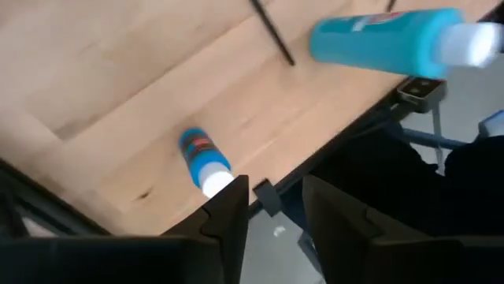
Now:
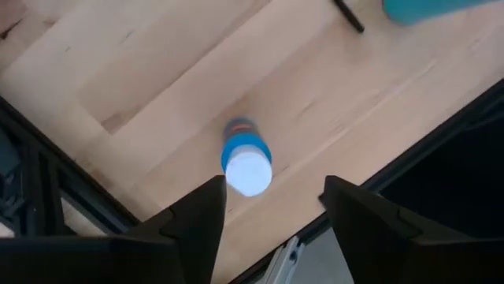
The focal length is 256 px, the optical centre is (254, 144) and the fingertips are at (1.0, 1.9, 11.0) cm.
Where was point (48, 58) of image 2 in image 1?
out of view
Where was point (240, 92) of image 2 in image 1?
[192, 108]
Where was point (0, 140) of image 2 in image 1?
out of view
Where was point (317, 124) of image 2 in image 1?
[256, 133]
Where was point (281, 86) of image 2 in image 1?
[229, 104]
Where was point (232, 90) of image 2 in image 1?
[187, 106]
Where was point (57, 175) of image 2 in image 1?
[10, 191]
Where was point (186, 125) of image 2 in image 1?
[143, 135]
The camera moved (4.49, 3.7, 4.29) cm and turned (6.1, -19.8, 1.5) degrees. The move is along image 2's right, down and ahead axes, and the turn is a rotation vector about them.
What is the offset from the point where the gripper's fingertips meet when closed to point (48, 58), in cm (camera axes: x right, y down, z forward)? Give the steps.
In image 1: out of view, so can't triangulate
Estimated depth ≈ 20.6 cm
Right of the camera ≈ -16.8 cm
Down from the camera ≈ -7.0 cm
From the fingertips = (right, down, depth) − fingertips = (-16.8, -7.0, 20.6) − (1.0, 1.9, 11.0) = (-17.8, -8.9, 9.6) cm
If I closed now, would that point be between the fingertips? no
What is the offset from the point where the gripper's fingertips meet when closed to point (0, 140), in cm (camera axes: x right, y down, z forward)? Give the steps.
In image 1: out of view, so can't triangulate
Estimated depth ≈ 19.3 cm
Right of the camera ≈ -19.4 cm
Down from the camera ≈ -0.3 cm
From the fingertips = (right, down, depth) − fingertips = (-19.4, -0.3, 19.3) − (1.0, 1.9, 11.0) = (-20.4, -2.2, 8.3) cm
If I closed now, would that point be between the fingertips? no
